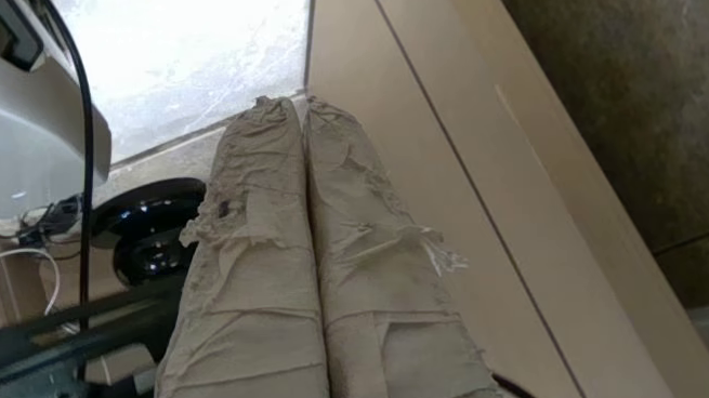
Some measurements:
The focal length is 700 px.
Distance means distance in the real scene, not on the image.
point (74, 343) to point (688, 30) straight line ... 50.4 cm.
point (671, 176) range from camera ... 66.1 cm.
point (690, 157) camera depth ... 63.0 cm.
estimated depth of point (74, 343) ... 28.4 cm.
nearest pick (point (570, 3), point (701, 76)) ... Point (701, 76).
point (700, 230) observed depth ... 66.0 cm.
lens-to-point (688, 30) distance ... 57.0 cm.
